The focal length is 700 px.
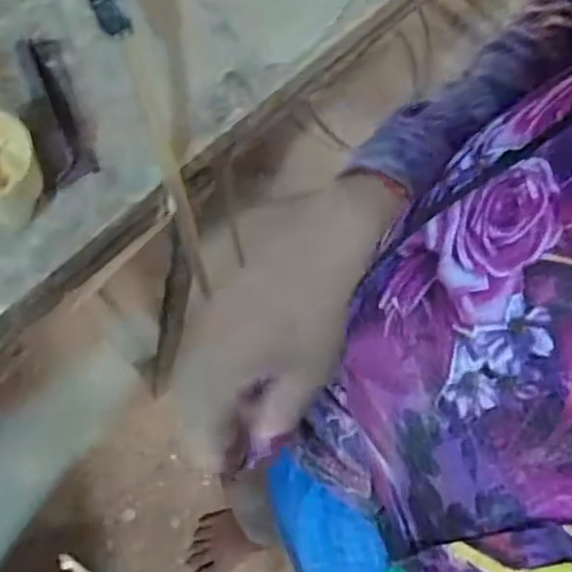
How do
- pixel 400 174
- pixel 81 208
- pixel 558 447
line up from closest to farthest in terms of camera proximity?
1. pixel 558 447
2. pixel 400 174
3. pixel 81 208

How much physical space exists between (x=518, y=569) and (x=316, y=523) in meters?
0.152

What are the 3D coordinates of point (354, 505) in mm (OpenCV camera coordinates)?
(30, 100, 318)

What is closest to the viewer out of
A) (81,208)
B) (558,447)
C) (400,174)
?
(558,447)

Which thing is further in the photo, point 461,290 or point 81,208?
point 81,208

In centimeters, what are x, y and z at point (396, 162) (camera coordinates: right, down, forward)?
(4.7, -5.4, 32.9)

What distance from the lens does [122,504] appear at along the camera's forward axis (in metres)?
1.122

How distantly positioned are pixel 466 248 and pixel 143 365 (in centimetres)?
89.5

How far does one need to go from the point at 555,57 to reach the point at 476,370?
0.201m

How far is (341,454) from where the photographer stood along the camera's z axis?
1.081ft

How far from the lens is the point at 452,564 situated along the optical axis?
0.216 m

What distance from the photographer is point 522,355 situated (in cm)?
20.1

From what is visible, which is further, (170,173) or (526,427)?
(170,173)

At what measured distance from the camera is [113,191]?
443 millimetres

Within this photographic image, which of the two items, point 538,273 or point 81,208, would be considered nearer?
point 538,273

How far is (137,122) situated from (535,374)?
1.133 ft

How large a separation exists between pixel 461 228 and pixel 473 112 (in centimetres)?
13.6

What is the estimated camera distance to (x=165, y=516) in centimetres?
113.8

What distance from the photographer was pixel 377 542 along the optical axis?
0.308 meters

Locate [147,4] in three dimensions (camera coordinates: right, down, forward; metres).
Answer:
(-0.101, -0.200, 0.506)

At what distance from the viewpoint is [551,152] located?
212mm

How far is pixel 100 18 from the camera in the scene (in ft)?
1.396

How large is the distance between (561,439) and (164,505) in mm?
1043
